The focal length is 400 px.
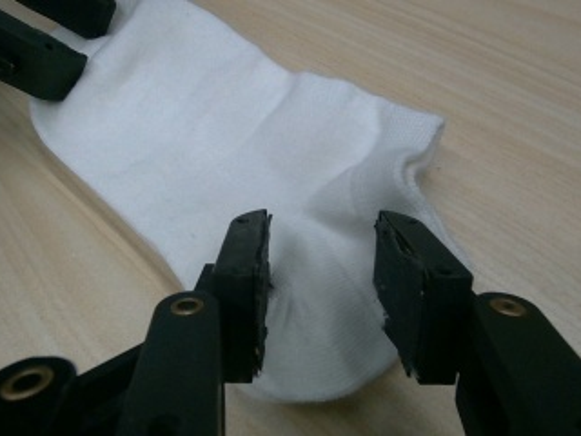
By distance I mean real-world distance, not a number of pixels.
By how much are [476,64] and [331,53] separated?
0.183 ft

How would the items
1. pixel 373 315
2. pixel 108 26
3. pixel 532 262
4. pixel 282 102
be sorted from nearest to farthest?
pixel 373 315, pixel 532 262, pixel 282 102, pixel 108 26

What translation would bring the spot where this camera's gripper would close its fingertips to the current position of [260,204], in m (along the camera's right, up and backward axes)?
(-0.017, 0.010, 0.000)

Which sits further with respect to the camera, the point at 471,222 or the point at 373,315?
the point at 471,222

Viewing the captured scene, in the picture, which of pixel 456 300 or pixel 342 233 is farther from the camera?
pixel 342 233

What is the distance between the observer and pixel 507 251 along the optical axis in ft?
0.380

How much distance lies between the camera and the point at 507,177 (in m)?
0.127

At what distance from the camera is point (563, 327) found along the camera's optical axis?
105 mm

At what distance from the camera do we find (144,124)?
14.3 cm

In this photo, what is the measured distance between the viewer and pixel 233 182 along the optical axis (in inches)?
4.73

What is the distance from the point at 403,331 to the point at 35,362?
0.061 meters

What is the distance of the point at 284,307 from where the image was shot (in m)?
0.095

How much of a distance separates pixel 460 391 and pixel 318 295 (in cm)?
3.7

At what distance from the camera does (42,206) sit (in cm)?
14.1

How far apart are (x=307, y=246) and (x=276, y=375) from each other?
1.24 inches

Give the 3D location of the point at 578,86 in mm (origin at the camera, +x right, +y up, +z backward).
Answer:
(102, 47, -140)

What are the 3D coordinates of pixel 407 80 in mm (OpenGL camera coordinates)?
(44, 52, -150)

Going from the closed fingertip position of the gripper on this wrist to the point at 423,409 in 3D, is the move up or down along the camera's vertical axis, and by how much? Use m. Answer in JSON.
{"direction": "down", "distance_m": 0.042}

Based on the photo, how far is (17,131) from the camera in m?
0.160

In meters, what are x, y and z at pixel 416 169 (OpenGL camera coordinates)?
(0.034, 0.013, -0.106)

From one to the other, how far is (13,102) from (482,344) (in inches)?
7.71

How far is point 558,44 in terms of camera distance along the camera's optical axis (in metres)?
0.150

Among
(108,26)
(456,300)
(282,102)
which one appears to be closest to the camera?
(456,300)

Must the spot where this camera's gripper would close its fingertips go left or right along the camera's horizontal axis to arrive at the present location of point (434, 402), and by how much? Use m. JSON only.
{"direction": "right", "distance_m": 0.028}

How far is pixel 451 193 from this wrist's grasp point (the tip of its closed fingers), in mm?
47

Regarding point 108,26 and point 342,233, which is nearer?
point 342,233

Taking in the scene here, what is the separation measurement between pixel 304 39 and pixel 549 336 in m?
0.146
